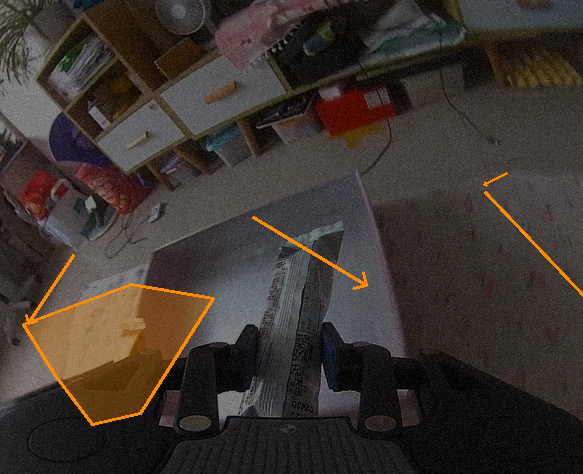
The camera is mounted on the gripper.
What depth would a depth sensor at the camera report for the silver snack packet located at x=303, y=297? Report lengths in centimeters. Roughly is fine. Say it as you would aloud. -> thirteen centimetres
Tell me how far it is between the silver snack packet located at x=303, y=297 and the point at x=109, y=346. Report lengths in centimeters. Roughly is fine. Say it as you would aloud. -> thirty-seven centimetres
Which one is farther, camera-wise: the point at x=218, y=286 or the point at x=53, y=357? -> the point at x=53, y=357
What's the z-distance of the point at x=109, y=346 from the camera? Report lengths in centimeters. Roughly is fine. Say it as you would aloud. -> thirty-seven centimetres
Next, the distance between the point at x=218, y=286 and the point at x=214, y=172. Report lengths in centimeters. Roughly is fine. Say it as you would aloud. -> ninety-four centimetres
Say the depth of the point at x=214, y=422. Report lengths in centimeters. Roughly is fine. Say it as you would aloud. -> six centimetres
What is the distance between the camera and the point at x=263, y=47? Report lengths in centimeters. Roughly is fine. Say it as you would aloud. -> seventy-four centimetres
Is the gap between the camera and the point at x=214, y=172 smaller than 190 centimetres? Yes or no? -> yes
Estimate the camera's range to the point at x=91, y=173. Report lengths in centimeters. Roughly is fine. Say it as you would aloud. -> one hundred twenty-two centimetres
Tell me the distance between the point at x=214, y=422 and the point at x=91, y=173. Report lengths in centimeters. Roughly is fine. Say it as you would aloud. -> one hundred fifty-one centimetres
